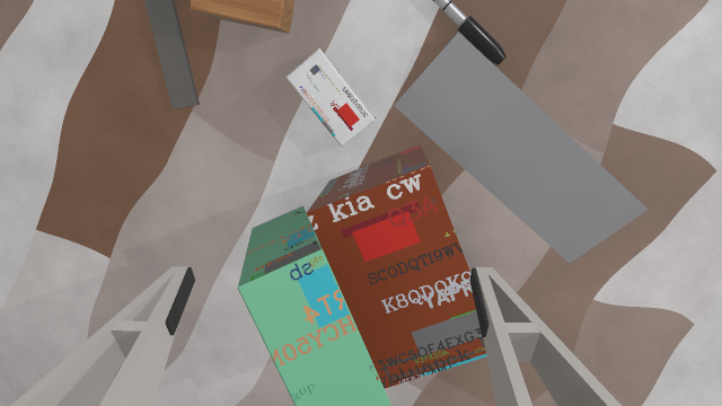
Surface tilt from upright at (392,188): 90°
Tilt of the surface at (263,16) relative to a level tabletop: 0°
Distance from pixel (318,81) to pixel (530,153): 13 cm
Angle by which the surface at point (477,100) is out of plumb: 73°
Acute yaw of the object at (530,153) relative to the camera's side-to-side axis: 41°
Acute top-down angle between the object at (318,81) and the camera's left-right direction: 51°
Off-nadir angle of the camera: 14°
